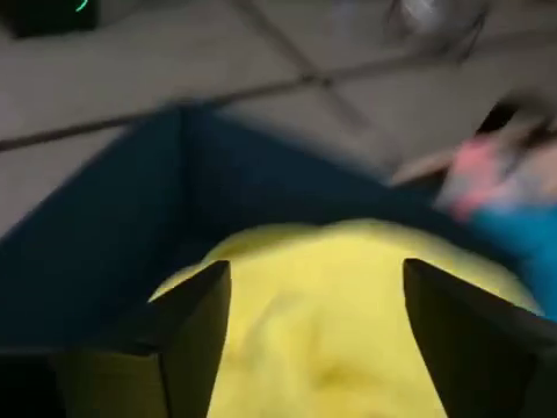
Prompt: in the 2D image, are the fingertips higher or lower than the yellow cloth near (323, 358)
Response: Higher.

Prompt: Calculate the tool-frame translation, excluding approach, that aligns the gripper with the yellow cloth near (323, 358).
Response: Right by 1.2 cm, down by 11.3 cm.

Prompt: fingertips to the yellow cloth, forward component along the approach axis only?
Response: 9.7 cm.

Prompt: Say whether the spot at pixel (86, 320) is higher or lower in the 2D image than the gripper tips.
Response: Lower.

